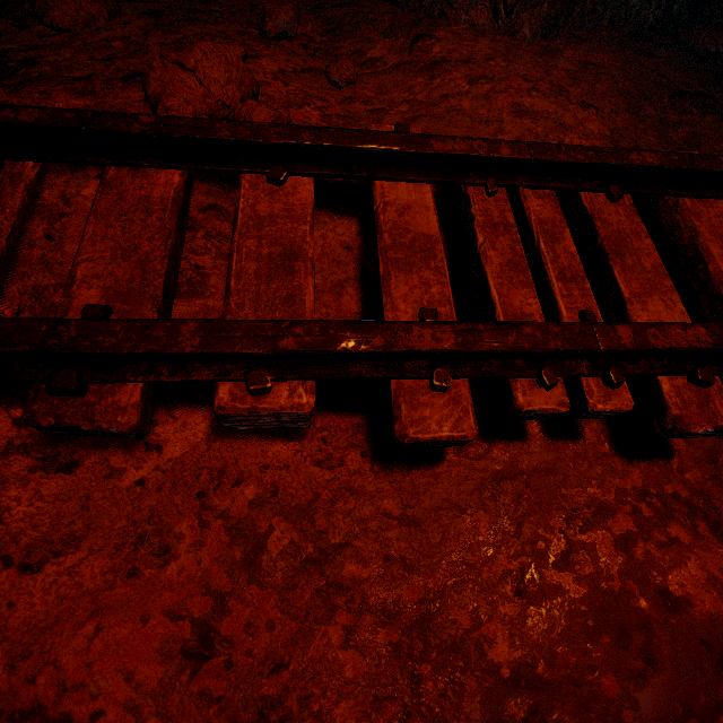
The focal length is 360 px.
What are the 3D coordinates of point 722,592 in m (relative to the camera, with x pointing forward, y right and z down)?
(1.01, 1.01, 0.64)

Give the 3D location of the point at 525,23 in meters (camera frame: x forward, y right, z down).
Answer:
(2.09, 0.95, -1.96)

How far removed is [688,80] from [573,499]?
285 cm

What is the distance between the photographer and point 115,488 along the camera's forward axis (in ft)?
2.95

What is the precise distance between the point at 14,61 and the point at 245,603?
2062 mm

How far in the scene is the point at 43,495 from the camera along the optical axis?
88 cm

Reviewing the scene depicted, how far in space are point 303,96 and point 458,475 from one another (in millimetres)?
1737

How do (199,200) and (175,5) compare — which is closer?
(199,200)

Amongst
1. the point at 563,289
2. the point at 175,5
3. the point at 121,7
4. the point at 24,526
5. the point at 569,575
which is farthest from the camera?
the point at 175,5

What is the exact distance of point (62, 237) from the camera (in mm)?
1062

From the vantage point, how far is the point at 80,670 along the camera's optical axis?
0.77 metres

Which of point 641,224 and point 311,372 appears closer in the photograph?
point 311,372

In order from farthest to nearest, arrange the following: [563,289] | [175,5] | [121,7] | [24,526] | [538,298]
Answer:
1. [175,5]
2. [121,7]
3. [538,298]
4. [563,289]
5. [24,526]

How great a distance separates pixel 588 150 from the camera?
1267mm

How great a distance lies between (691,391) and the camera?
3.33 feet

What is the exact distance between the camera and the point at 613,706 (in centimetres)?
88

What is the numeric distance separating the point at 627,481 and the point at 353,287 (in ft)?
3.60

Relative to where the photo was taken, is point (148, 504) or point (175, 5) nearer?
point (148, 504)

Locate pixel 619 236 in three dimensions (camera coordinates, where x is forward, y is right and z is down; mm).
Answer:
(1238, 884, -428)

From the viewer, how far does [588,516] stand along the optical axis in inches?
42.4

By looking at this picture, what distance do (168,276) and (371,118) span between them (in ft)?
4.13

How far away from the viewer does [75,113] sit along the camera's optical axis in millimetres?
1069

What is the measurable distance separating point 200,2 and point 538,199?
2122 millimetres
